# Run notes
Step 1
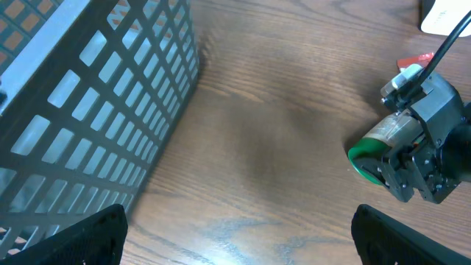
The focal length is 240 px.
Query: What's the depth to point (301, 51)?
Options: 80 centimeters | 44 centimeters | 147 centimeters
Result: 44 centimeters
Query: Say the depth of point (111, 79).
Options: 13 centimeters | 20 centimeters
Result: 20 centimeters
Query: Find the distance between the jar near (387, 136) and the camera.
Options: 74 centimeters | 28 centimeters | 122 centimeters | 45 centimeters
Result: 28 centimeters
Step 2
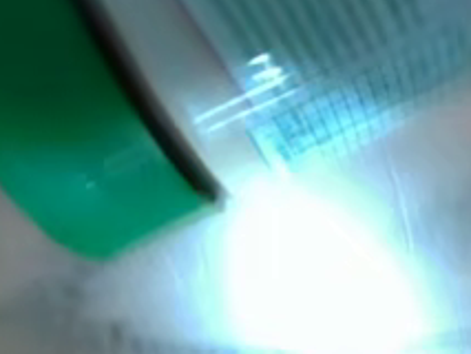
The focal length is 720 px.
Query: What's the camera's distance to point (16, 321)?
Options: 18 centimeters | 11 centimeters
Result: 18 centimeters
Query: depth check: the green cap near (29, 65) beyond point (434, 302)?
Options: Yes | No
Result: No
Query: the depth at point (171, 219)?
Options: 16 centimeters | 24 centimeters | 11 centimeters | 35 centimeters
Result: 11 centimeters
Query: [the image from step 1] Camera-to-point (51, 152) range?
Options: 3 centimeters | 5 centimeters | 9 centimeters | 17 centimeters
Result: 17 centimeters
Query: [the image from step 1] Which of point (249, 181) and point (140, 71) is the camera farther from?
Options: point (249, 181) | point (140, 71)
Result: point (249, 181)
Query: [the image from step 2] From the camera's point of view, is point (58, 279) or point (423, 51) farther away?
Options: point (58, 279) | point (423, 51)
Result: point (58, 279)
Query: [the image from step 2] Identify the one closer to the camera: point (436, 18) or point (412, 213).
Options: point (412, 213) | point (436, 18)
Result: point (436, 18)
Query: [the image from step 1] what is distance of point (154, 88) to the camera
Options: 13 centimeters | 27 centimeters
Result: 27 centimeters
